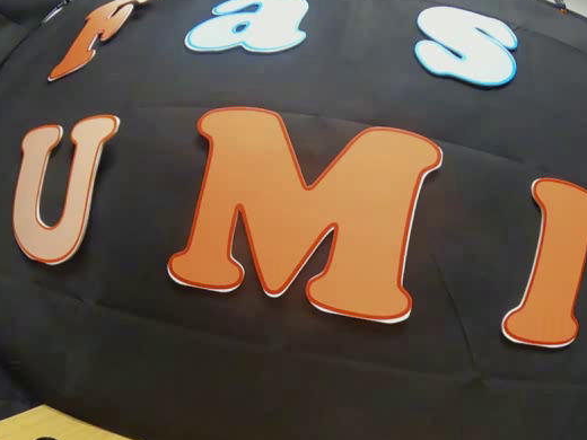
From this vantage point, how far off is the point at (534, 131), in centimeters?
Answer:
50.3 centimeters.
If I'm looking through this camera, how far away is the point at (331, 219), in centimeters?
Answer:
50.4 centimeters.
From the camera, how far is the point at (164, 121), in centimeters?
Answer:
58.3 centimeters.
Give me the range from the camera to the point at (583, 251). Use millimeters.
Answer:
460 millimeters.
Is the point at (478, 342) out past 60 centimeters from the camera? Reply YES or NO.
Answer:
NO.
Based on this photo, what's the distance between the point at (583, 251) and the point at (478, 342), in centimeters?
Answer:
25.9 centimeters.
